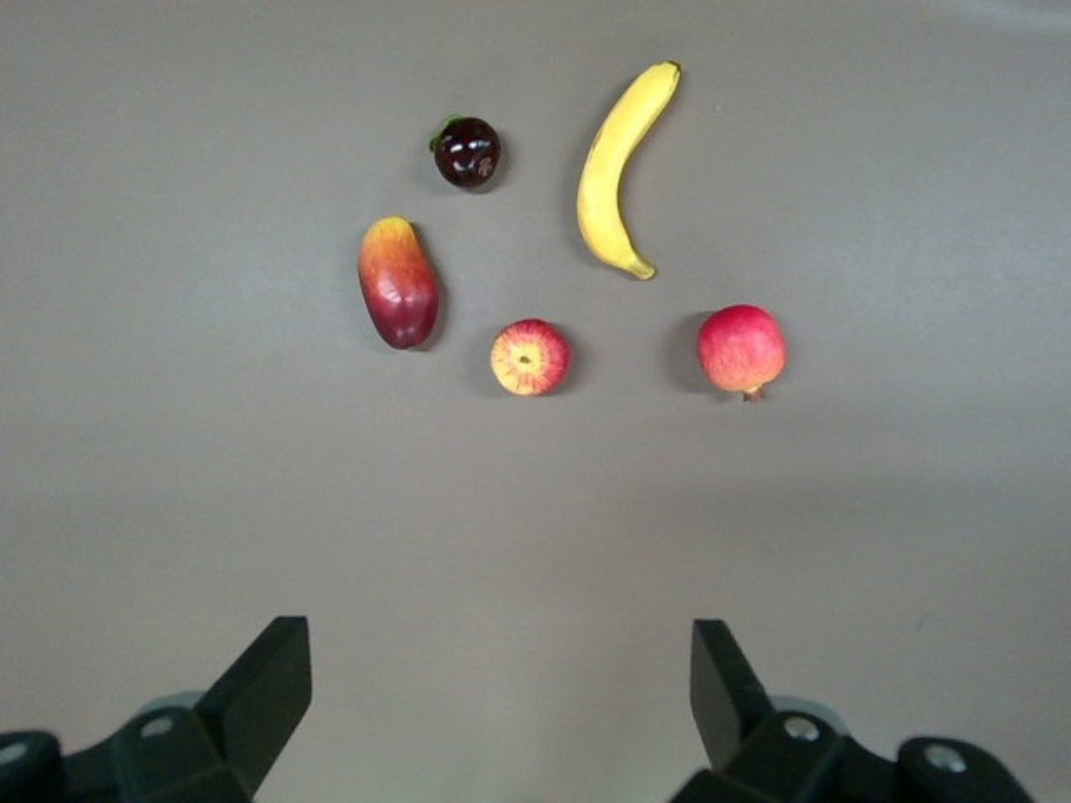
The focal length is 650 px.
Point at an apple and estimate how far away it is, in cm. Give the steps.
Pixel: (529, 352)
Edges: (502, 330), (556, 385)
Apparent size = sqrt((556 - 502)**2 + (385 - 330)**2) = 77 px
Actual size ~ 6.9 cm
Depth = focal length * actual size / apparent size = 650 * 6.9 / 77 = 58.2 cm
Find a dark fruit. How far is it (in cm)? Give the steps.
Pixel: (466, 149)
Edges: (446, 180), (486, 122)
Apparent size = sqrt((486 - 446)**2 + (180 - 122)**2) = 70 px
Actual size ~ 6.2 cm
Depth = focal length * actual size / apparent size = 650 * 6.2 / 70 = 57.6 cm
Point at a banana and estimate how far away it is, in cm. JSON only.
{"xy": [645, 99], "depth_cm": 57.1}
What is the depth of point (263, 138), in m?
0.629
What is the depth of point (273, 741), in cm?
13.0
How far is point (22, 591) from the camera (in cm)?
70.2
